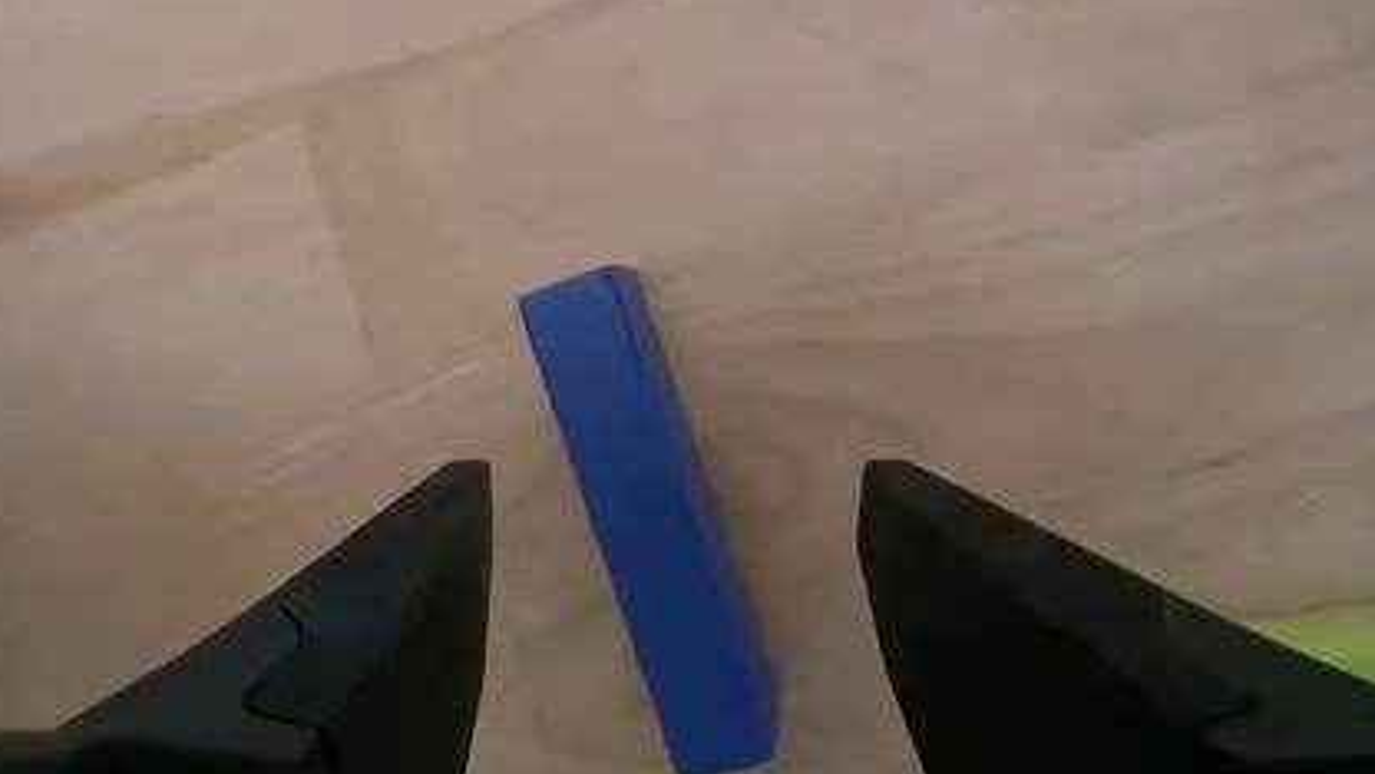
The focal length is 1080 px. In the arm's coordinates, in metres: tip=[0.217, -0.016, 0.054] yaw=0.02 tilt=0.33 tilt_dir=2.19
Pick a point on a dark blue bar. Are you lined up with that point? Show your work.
Dark blue bar: at (652, 520)
Going straight down, the gripper lands at: (709, 412)
Error right in the image ≈ -0.006 m
Error up in the image ≈ -0.013 m
Image right, in the arm's axes = (cos(yaw), sin(yaw)) = (cos(0.02), sin(0.02)) = (1.000, 0.020)
Image up, in the arm's axes = (-sin(yaw), cos(yaw)) = (-0.020, 1.000)
Move = error right * image right + error up * image up = -0.006 * (1.000, 0.020) + (-0.013) * (-0.020, 1.000) = (-0.006, -0.013) m
Goal = tip + move = (0.217, -0.016) + (-0.006, -0.013) = (0.211, -0.029) m
Distance to move = sqrt((-0.006)^2 + (-0.013)^2) = 0.014 m
Lined up (within 0.02 m)? 0.014 < 0.02, so yes
